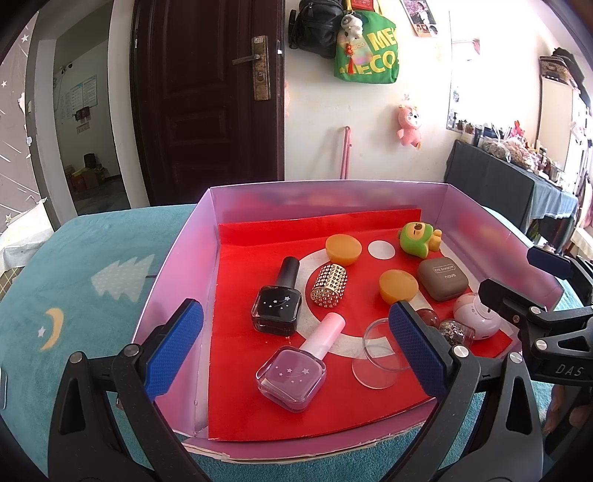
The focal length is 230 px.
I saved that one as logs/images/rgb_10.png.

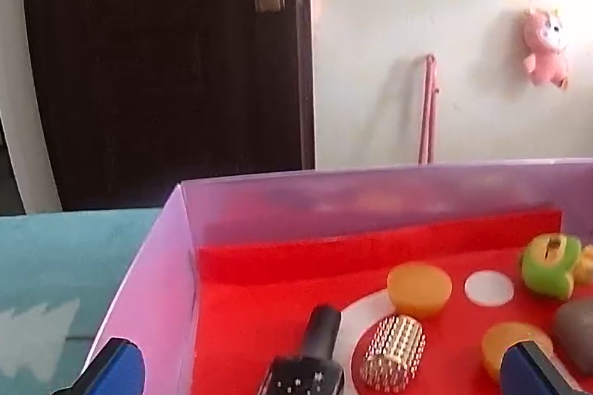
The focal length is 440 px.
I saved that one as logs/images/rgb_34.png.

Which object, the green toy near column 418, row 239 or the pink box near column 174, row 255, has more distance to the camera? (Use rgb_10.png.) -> The green toy
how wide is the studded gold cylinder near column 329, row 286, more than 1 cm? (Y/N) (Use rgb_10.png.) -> Y
